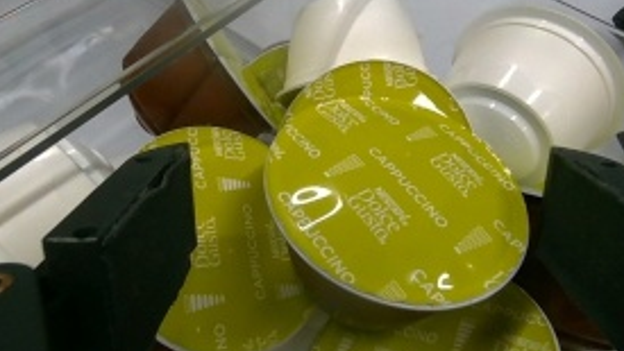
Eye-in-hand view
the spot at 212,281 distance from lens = 9.8 cm.
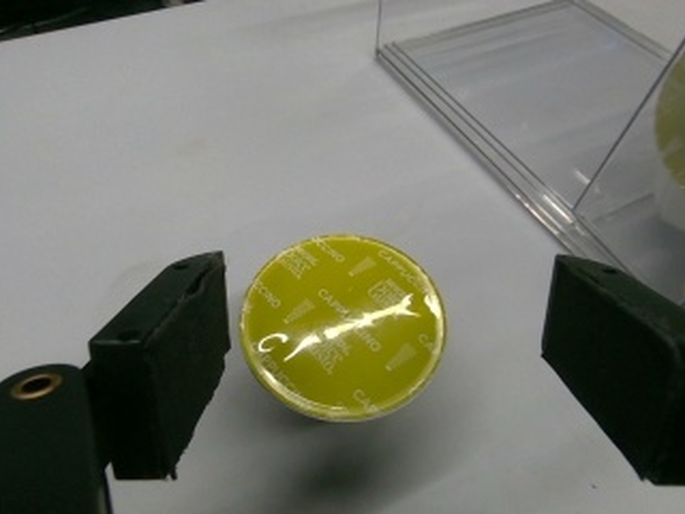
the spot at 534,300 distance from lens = 24.7 cm.
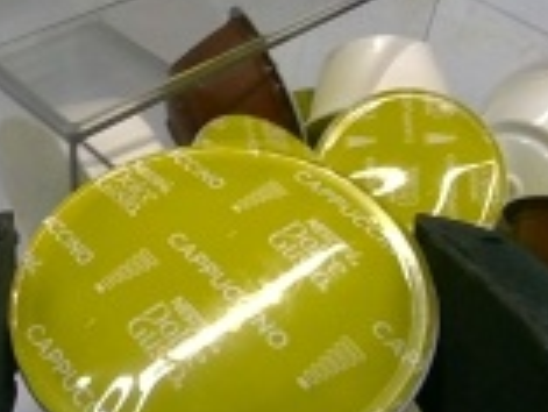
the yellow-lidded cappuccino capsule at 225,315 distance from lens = 8.9 cm.
